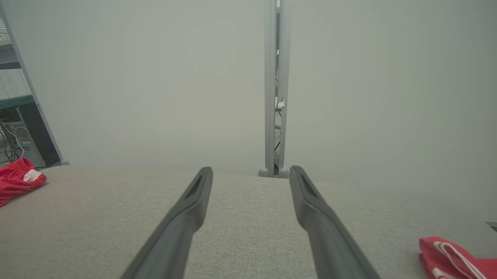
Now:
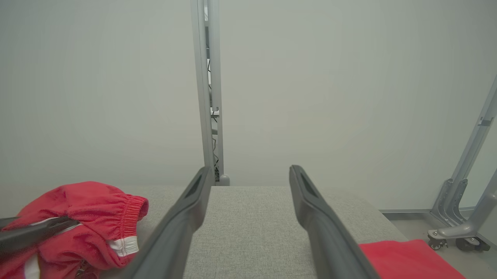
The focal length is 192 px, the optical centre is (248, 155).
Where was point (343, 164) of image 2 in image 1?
[423, 167]
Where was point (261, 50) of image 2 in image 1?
[335, 38]
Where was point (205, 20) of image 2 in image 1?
[278, 6]
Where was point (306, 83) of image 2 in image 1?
[387, 72]
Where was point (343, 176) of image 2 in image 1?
[423, 181]
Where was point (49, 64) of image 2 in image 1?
[133, 61]
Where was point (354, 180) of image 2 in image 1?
[436, 187]
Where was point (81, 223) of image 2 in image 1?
hidden
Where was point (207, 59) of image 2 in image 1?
[276, 49]
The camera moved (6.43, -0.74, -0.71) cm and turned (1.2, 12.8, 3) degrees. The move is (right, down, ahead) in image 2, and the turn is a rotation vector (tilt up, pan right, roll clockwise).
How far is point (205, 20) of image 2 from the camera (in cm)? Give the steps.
Match in image 1: (278, 6)
Lens distortion: small
Corrected for the turn = (278, 6) rotated by (-1.2, -12.8, -3) degrees = (227, 13)
Parallax in x = 227 - 205 = 22 px
Pixels from centre = 227 - 248 = -21 px
Depth = (focal length × move right - pixels from centre × move ahead) / parallax = (192 × 6.43 - (-21) × (-0.71)) / 22 = (1234.56 - 14.91) / 22 = 1219.65 / 22 = 55.4 cm
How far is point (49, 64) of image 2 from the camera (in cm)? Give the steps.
Match in image 1: (133, 61)
Lens distortion: too large to triangulate
Depth ≈ 54.9 cm
